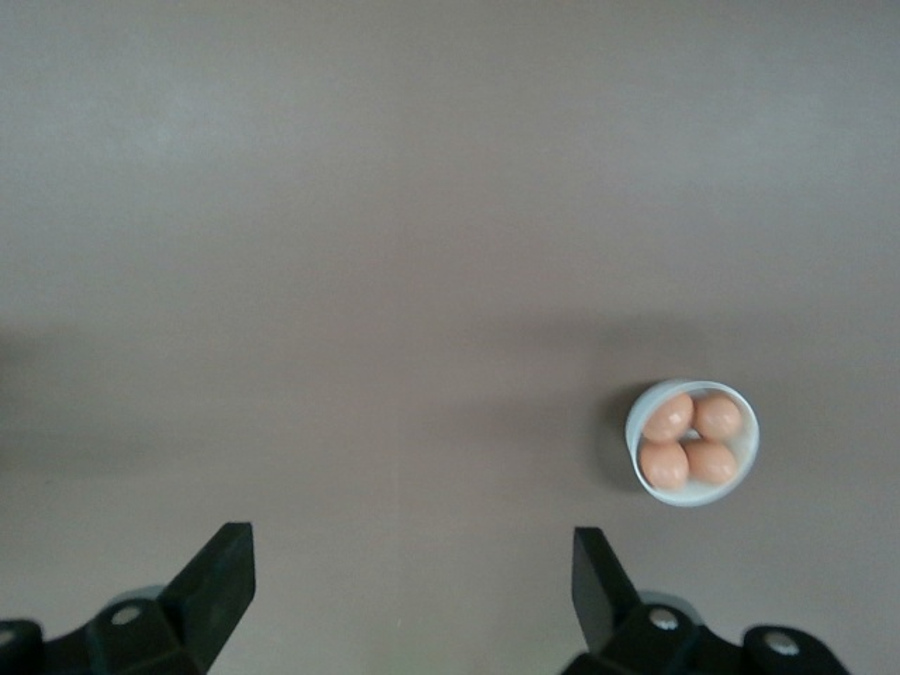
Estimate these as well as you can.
Estimate the straight-line distance from the gripper tips to the white bowl near (693, 440). Use cm. A rough figure will do.
42 centimetres
